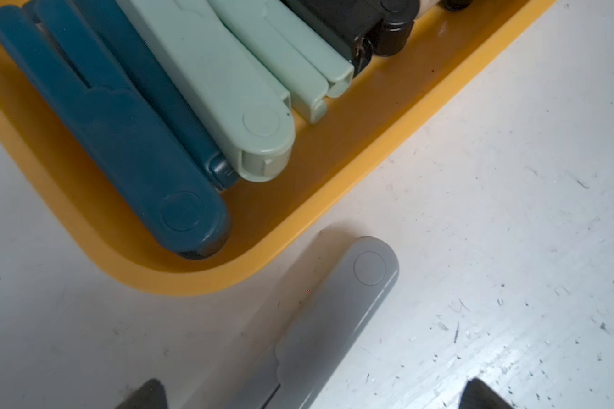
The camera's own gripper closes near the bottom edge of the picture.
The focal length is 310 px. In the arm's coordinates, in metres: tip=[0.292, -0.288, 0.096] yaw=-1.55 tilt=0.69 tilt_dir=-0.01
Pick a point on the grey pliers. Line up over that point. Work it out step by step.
Grey pliers: pixel (303, 354)
Going straight down, the gripper lands at: (309, 356)
Gap right in the picture: about -0.003 m
Gap up in the picture: about 0.001 m
Picture right, in the arm's axes = (cos(yaw), sin(yaw)) = (cos(-1.55), sin(-1.55)) = (0.021, -1.000)
Picture up, in the arm's axes = (-sin(yaw), cos(yaw)) = (1.000, 0.021)
Move = gap right * picture right + gap up * picture up = -0.003 * (0.021, -1.000) + 0.001 * (1.000, 0.021) = (0.001, 0.003) m
New position = tip + move = (0.292, -0.288) + (0.001, 0.003) = (0.293, -0.285) m
Distance to move = sqrt(0.001^2 + 0.003^2) = 0.003 m
Lined up before moving (within 0.02 m)? 0.003 < 0.02, so yes
